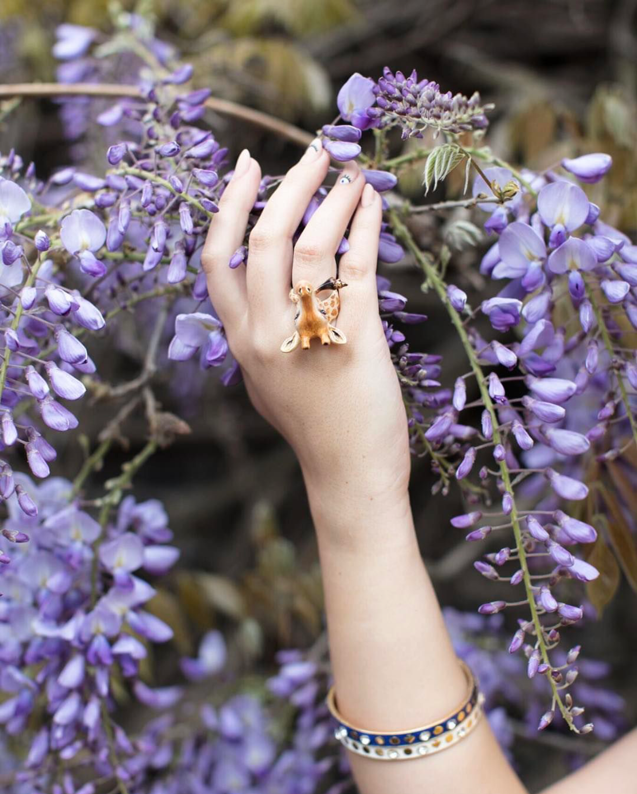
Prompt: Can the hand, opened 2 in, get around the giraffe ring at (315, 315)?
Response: Yep.

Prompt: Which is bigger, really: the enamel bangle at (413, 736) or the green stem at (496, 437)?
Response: The green stem.

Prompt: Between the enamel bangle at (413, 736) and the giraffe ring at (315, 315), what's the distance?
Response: 8.0 in.

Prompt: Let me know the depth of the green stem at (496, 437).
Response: 20.6 in.

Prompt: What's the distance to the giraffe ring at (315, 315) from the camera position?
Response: 19.8 in.

